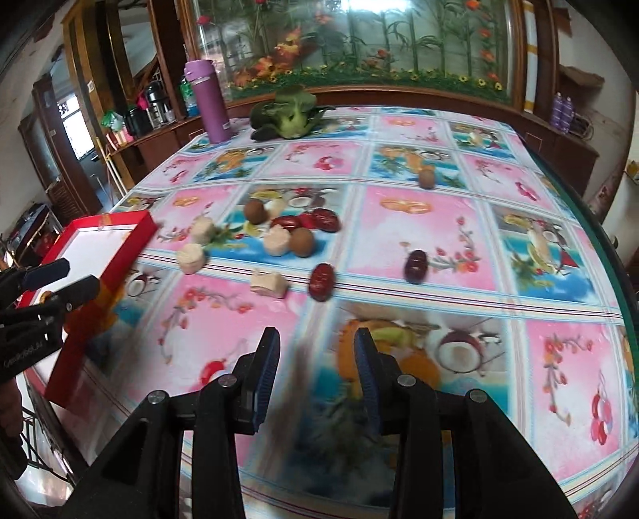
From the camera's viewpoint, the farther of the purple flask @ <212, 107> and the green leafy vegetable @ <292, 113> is the purple flask.
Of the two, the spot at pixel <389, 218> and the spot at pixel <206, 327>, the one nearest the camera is the spot at pixel <206, 327>.
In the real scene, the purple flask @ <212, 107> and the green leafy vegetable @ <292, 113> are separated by 22.0cm, point to point.
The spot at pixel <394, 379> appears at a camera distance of 7.7cm.
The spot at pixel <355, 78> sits 97.7cm from the camera.
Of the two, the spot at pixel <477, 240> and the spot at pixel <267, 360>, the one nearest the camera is the spot at pixel <267, 360>.
